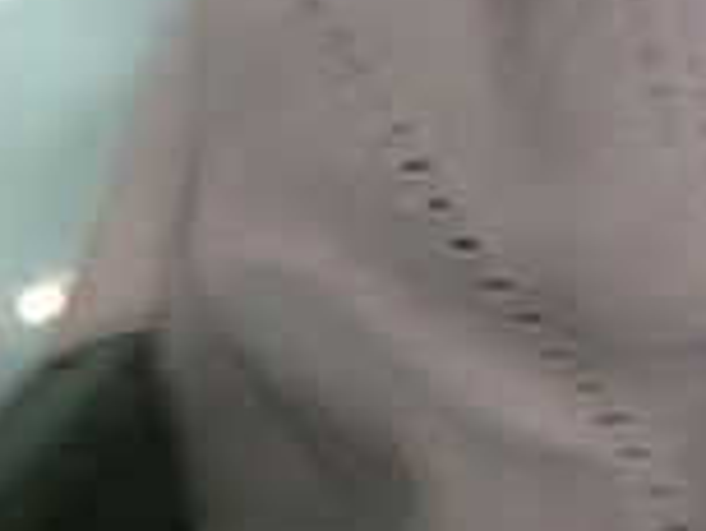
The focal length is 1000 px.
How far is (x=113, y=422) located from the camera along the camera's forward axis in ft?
0.29

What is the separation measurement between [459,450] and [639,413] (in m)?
0.02

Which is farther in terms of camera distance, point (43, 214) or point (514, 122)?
point (43, 214)

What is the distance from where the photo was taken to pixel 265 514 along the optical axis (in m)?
0.11

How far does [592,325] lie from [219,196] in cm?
4.6

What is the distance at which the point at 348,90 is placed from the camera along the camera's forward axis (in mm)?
122

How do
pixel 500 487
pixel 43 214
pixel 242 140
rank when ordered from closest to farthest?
pixel 500 487, pixel 242 140, pixel 43 214

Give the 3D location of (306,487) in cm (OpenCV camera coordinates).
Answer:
(-0.5, 2.5, 11.1)

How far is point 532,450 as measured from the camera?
10.5 cm

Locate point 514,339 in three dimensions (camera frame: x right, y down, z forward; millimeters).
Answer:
(18, 8, 110)

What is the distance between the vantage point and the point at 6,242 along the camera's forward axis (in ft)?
0.47

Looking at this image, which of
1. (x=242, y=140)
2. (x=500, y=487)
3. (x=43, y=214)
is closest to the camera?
(x=500, y=487)

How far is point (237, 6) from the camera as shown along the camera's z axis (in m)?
0.13

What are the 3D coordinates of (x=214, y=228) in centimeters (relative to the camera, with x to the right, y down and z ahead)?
(-1.6, -0.4, 11.8)

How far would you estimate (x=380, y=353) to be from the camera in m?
0.11

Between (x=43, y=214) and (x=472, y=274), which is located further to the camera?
(x=43, y=214)

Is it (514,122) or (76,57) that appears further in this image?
(76,57)

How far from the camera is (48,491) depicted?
75 mm

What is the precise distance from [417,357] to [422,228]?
0.01 metres

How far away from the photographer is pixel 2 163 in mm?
147

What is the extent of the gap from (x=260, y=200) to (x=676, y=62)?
5.1 centimetres

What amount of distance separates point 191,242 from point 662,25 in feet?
0.20
